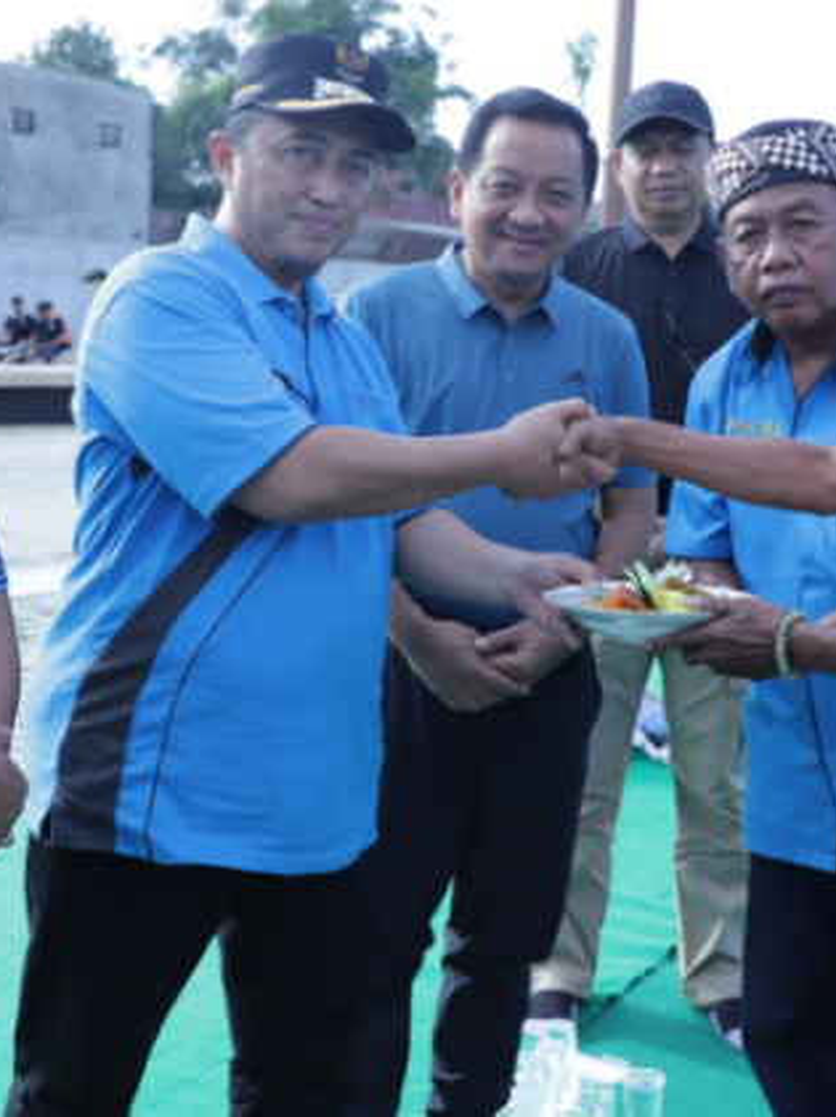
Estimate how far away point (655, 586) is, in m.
2.756
